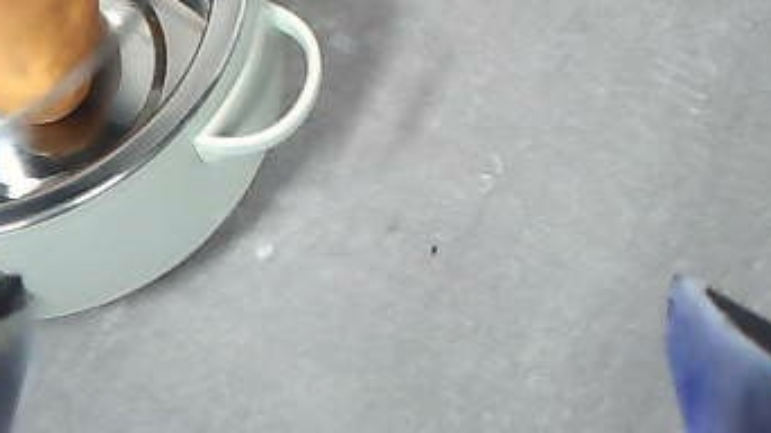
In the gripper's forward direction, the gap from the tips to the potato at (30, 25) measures 31.7 centimetres.
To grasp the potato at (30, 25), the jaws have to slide left.
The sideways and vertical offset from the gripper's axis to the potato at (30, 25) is 14.1 centimetres to the left and 5.8 centimetres down.
